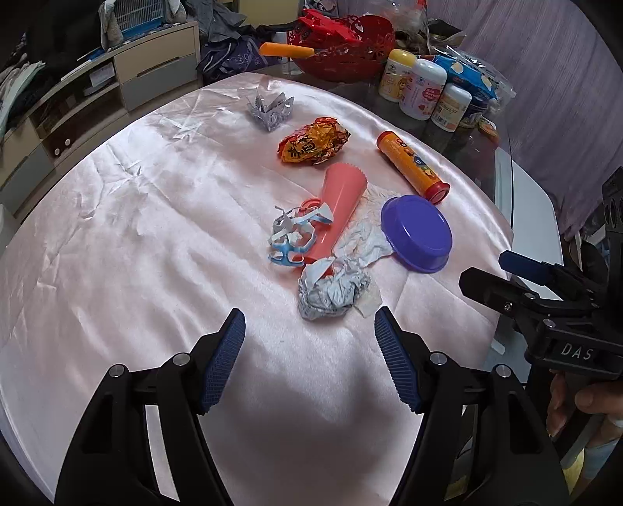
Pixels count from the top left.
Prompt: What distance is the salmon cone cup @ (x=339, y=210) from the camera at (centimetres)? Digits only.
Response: 17.3

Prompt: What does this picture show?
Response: A black gripper reaches toward a round table covered in shiny pale pink cloth, with a few small items and crumpled wrappers on it.

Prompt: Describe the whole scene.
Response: A round table draped in pale pink satiny cloth holds a salmon-coloured cone-shaped cup, an orange tube, a round purple item, blue-handled scissors and some crumpled wrappers. Behind it are a red basket and several bottles, with drawers to the left and a greyish-purple curtain to the right. Black gripper jaws with dark blue pads reach in from the bottom, and a hand is partly visible at the right holding another black device.

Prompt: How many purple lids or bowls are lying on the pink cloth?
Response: There is one purple lid or bowl on the cloth.

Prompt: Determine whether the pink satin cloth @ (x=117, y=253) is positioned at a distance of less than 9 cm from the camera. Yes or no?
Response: no

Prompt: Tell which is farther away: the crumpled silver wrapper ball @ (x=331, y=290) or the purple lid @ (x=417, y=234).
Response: purple lid

